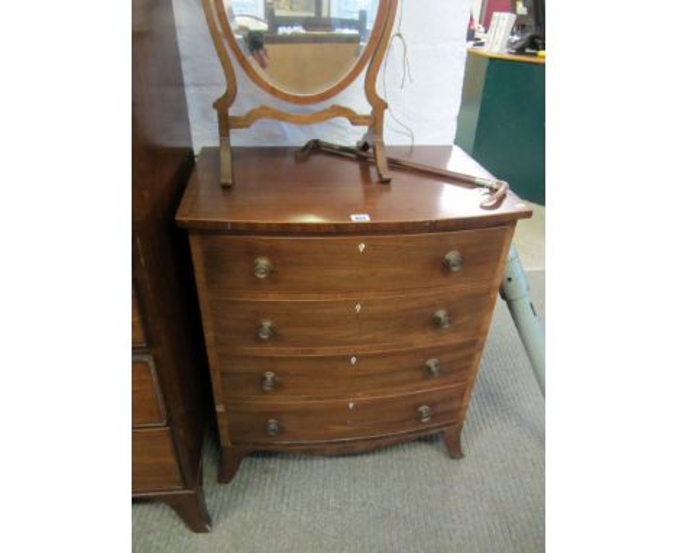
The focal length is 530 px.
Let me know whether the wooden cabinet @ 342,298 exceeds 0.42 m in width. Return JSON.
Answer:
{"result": true}
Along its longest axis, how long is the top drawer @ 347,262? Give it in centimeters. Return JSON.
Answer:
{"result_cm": 66.7}
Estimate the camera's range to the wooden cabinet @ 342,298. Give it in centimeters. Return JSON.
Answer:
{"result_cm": 123.2}
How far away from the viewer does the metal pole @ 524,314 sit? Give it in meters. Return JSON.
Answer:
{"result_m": 1.687}
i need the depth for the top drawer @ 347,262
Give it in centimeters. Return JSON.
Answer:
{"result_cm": 118.3}
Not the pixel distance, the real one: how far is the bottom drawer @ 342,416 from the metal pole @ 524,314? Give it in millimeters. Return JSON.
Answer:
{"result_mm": 681}
